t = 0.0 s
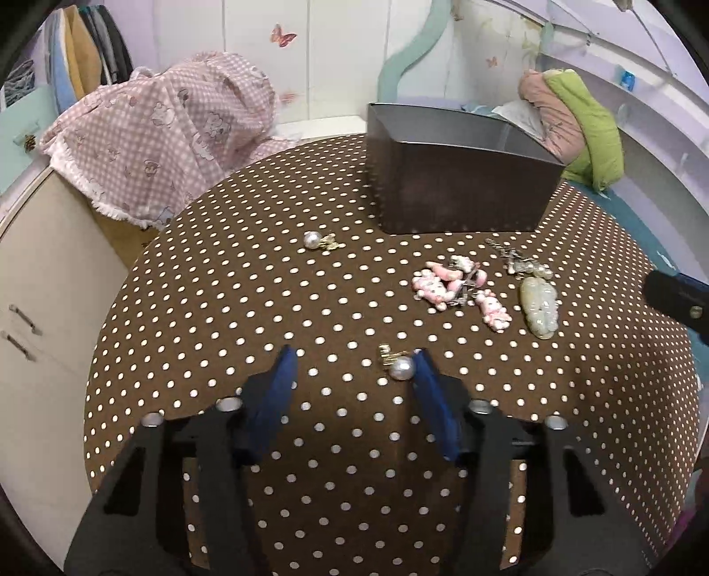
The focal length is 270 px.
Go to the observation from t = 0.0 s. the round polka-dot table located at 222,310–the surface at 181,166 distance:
0.608 meters
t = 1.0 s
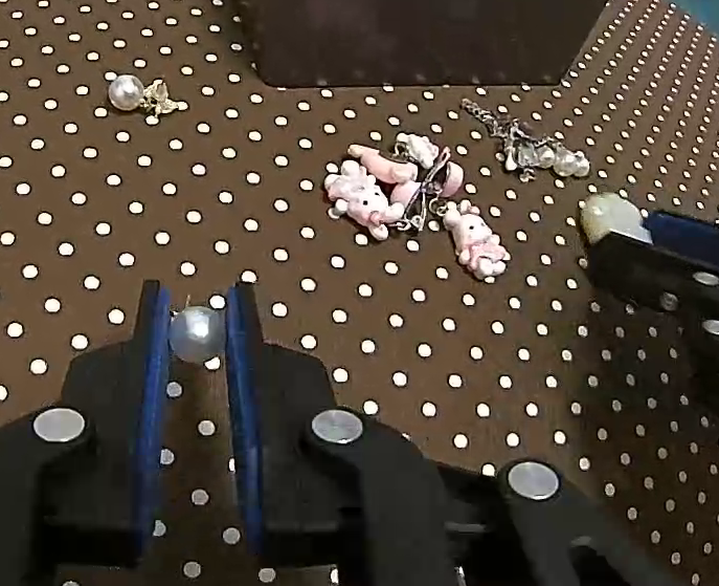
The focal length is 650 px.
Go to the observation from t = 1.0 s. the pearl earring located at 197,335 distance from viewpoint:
0.122 meters
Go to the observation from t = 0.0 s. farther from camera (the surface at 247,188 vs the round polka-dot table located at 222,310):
The surface at 247,188
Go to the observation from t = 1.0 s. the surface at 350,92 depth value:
0.220 meters
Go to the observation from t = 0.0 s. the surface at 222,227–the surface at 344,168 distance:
0.126 meters
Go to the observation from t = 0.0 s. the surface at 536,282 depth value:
0.151 meters
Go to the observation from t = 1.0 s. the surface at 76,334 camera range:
0.146 meters
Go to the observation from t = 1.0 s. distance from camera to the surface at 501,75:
0.247 meters
